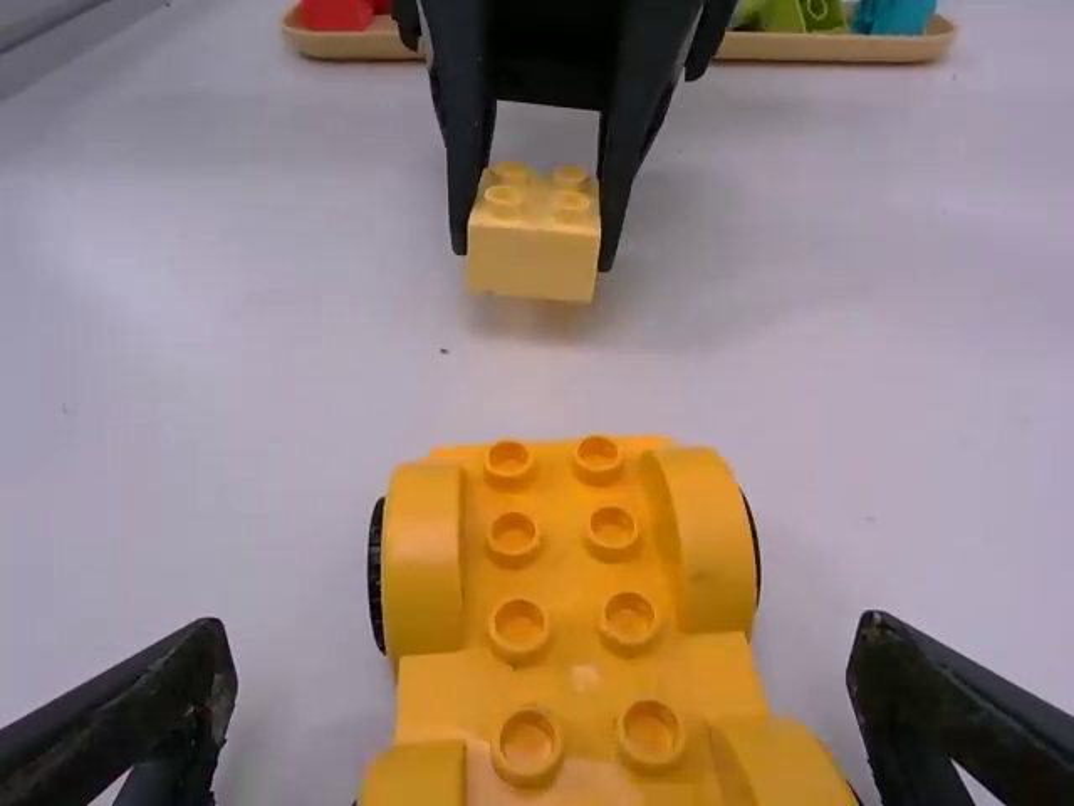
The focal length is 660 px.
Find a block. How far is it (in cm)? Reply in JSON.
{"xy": [534, 225], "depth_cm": 15.9}
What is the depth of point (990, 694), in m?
0.067
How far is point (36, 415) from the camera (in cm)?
16.1
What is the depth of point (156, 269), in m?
0.210
